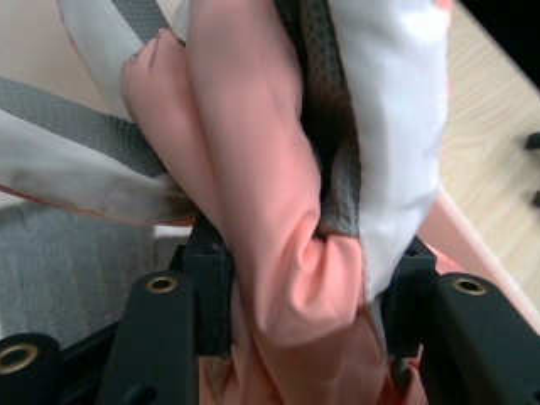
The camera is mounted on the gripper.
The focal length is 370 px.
> Answer this for the image: the spot at pixel (508, 382) closer to the camera than the spot at pixel (39, 140)?
Yes
> how far is the spot at pixel (54, 194) from the spot at pixel (46, 157) in real life
Measure in mm.
Around 9 mm
> How much distance separates the camera from the spot at pixel (46, 157)? Measure in mm.
Around 80 mm
> Estimate the true distance between the spot at pixel (356, 124) and the spot at pixel (39, 140). Measure in mm.
Around 68 mm
> Is the spot at pixel (356, 124) more distant from the camera than 100 mm?
No
> Depth estimate for the spot at pixel (188, 132), please. Measure in mm.
Around 77 mm
> How far off is the spot at pixel (250, 49) from whoever took this picture? Measure in mm.
Around 67 mm
> What's the camera's distance to the spot at pixel (54, 194)? Measure in mm.
Around 83 mm
